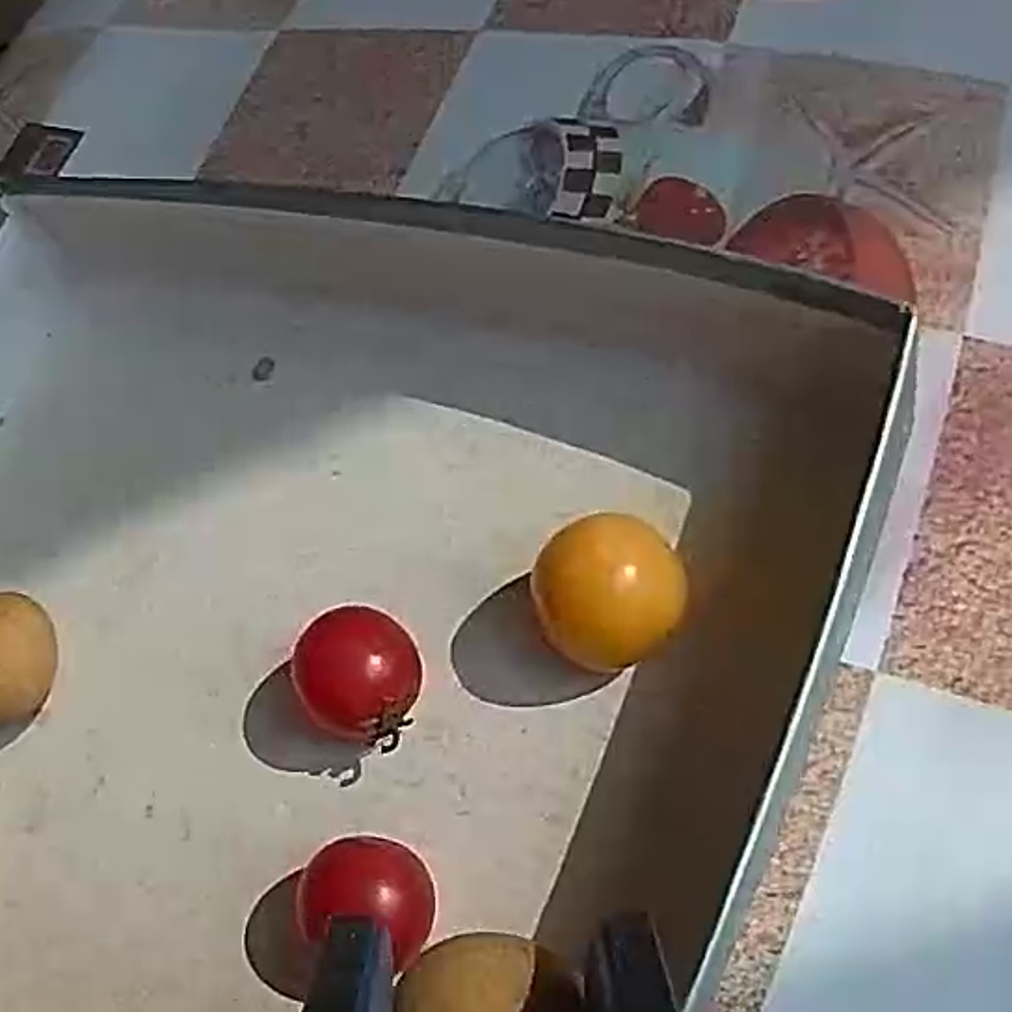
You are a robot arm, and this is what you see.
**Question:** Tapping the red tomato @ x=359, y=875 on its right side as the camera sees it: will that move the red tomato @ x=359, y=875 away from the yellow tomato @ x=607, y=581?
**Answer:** yes

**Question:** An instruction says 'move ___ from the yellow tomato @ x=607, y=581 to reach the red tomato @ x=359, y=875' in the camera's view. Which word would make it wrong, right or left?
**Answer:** right

